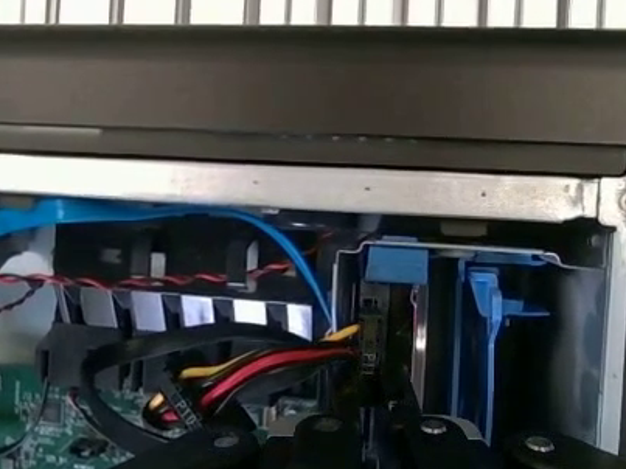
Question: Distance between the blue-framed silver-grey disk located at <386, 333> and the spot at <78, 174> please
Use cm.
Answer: 9.4 centimeters

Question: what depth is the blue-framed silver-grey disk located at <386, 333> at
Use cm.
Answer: 17.0 centimeters

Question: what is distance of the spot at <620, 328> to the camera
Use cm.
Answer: 14.4 centimeters

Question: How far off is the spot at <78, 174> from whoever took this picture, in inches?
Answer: 6.5 inches

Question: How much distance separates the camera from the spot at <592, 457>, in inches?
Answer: 4.0 inches

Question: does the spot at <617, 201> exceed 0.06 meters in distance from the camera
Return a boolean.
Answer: true

